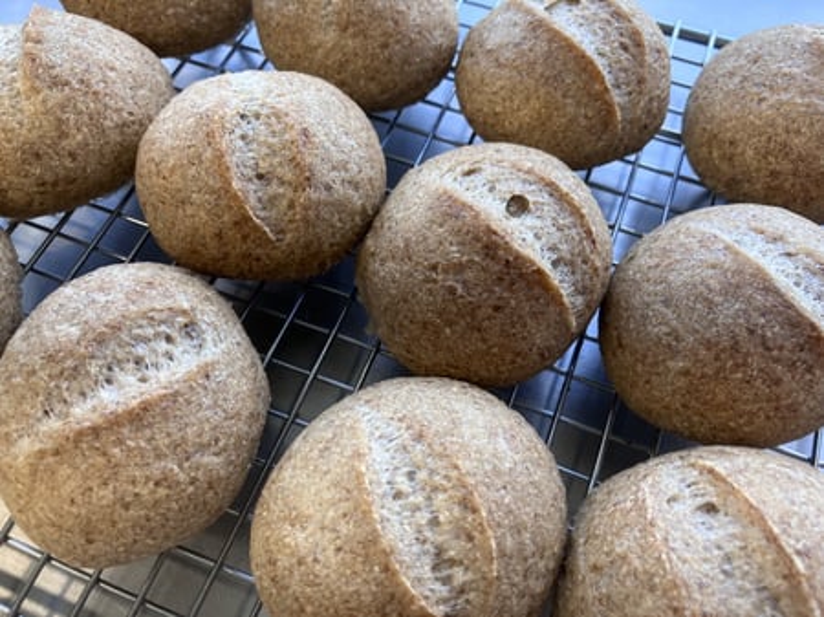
In this image, is the round bread roll at [486, 264] narrower than 4 centimetres? Reply YES or NO.
NO
Range to the round bread roll at [486, 264]?
35.1 centimetres
